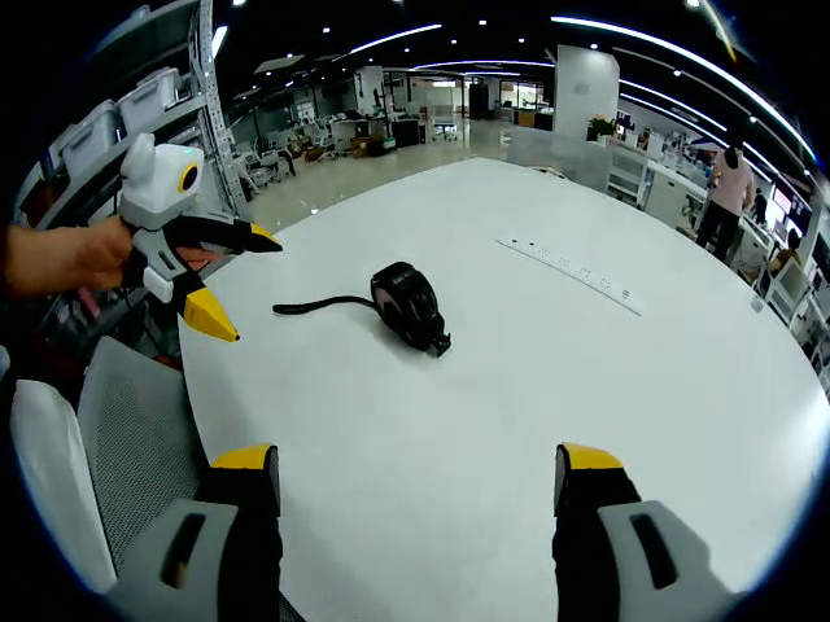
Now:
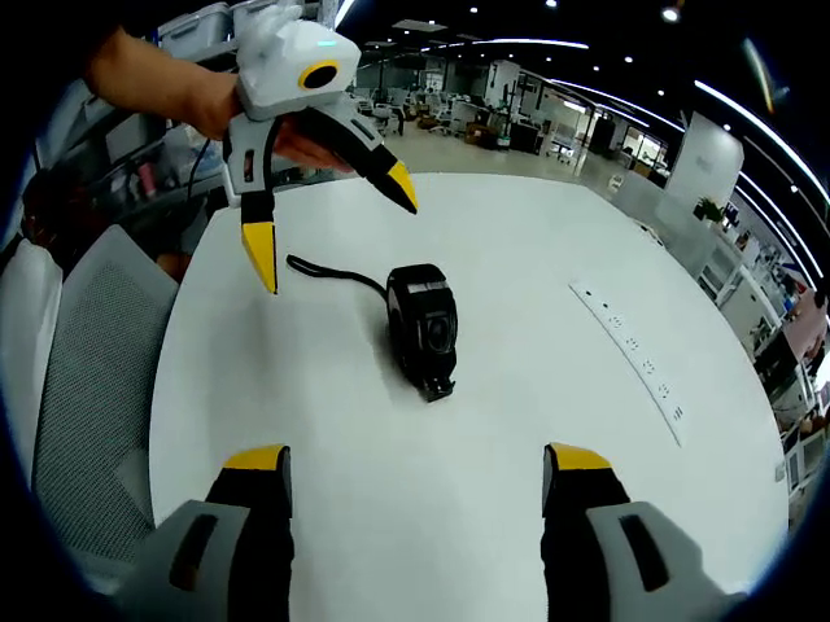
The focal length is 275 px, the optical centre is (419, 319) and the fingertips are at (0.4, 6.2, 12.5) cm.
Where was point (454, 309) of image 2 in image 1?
[427, 283]
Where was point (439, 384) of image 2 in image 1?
[439, 341]
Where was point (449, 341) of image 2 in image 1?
[433, 306]
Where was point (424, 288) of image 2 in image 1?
[402, 277]
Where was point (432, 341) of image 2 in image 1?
[423, 310]
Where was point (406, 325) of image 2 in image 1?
[401, 308]
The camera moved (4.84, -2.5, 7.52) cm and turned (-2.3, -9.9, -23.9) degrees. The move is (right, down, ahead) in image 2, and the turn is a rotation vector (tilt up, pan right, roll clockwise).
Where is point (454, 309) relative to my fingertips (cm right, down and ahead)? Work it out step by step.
Match in image 1: (427, 283)
Lens distortion: small
With the camera's turn undone = (427, 283) rotated by (2.3, 9.9, 23.9) degrees = (491, 287)
Disparity in x = 491 − 454 = 37 px
Pixels from centre = 491 − 419 = 72 px
Depth = (focal length × move right − pixels from centre × move ahead) ÷ disparity = (275 × 4.84 − 72 × 7.52) ÷ 37 = (1331 − 541.44) ÷ 37 = 789.56 ÷ 37 = 21.3 cm
Right of the camera = (x − centre x) × depth ÷ focal length = (454 − 419) × 21.3 ÷ 275 = 2.7 cm
Down from the camera = (y − centre y) × depth ÷ focal length = (309 − 319) × 21.3 ÷ 275 = -0.8 cm
Offset = (right, down, depth) − fingertips = (2.7, -0.8, 21.3) − (0.4, 6.2, 12.5) = (2.3, -7.0, 8.8) cm
If I closed now, would that point be between the fingertips? no
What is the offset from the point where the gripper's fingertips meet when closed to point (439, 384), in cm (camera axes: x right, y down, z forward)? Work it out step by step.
Match in image 1: (439, 341)
Lens distortion: small
With the camera's turn undone = (439, 341) rotated by (2.3, 9.9, 23.9) degrees = (478, 347)
Disparity in x = 478 − 439 = 39 px
Pixels from centre = 478 − 419 = 59 px
Depth = (focal length × move right − pixels from centre × move ahead) ÷ disparity = (275 × 4.84 − 59 × 7.52) ÷ 39 = (1331 − 443.68) ÷ 39 = 887.32 ÷ 39 = 22.8 cm
Right of the camera = (x − centre x) × depth ÷ focal length = (439 − 419) × 22.8 ÷ 275 = 1.7 cm
Down from the camera = (y − centre y) × depth ÷ focal length = (384 − 319) × 22.8 ÷ 275 = 5.4 cm
Offset = (right, down, depth) − fingertips = (1.7, 5.4, 22.8) − (0.4, 6.2, 12.5) = (1.3, -0.8, 10.3) cm
If I closed now, would that point be between the fingertips? no
